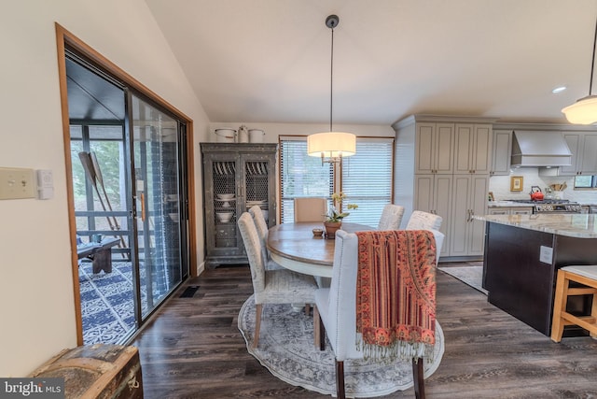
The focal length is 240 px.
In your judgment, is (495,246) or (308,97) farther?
(308,97)

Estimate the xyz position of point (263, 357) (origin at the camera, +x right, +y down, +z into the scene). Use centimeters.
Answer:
(-25, 113, 169)

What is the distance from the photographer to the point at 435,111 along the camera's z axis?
3.57 meters

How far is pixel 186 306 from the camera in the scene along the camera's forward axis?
2.41 meters

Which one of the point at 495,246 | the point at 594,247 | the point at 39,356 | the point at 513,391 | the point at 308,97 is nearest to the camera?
the point at 39,356

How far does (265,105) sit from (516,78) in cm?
324

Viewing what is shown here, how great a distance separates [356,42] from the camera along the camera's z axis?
94.7 inches

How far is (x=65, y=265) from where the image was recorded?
4.02ft

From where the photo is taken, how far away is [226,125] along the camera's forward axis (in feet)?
12.7

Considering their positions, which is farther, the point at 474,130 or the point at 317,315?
the point at 474,130

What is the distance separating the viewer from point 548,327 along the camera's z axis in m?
1.94

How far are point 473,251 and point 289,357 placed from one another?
11.3 feet

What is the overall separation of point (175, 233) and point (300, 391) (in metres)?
2.21

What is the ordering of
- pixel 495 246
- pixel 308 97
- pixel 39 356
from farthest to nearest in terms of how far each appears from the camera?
pixel 308 97
pixel 495 246
pixel 39 356

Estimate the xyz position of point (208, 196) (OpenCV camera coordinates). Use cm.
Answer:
(-131, -4, 342)

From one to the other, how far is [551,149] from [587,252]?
9.17 feet

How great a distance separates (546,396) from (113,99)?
4.19m

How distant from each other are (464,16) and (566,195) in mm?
4283

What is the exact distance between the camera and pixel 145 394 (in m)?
1.40

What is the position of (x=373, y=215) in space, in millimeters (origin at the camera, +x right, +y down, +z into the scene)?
(1341, 283, 4199)

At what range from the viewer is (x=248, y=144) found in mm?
3387

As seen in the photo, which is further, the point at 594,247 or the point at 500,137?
the point at 500,137

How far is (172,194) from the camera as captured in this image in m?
2.74
